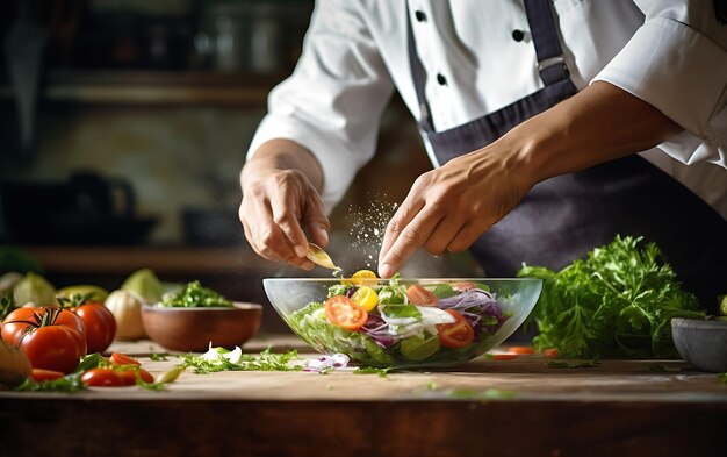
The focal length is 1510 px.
<question>Camera distance of the whole tomato near (x=50, y=338)?
a: 1.44 m
b: 0.77 m</question>
<answer>a</answer>
<question>Camera distance of the green salad greens near (x=611, y=302)?
a: 0.39 m
b: 1.62 m
c: 3.31 m
d: 0.79 m</question>
<answer>b</answer>
<question>Camera distance of the bowl of chopped herbs near (x=200, y=320)?
a: 0.68 m
b: 1.73 m
c: 1.08 m
d: 0.43 m</question>
<answer>b</answer>
<question>Camera distance of the clear glass bowl near (x=404, y=320)?
a: 1.44 m
b: 0.67 m</question>
<answer>a</answer>
<question>Camera distance of the point at (x=719, y=0)?
a: 0.34 m
b: 3.39 m
c: 1.57 m
d: 0.73 m</question>
<answer>c</answer>
<question>Camera distance of the point at (x=383, y=83)?
a: 2.06 m
b: 0.94 m</question>
<answer>a</answer>
<question>quick q: the point at (x=440, y=219) farther from cam than the point at (x=708, y=198)?
a: No
b: Yes</question>
<answer>a</answer>
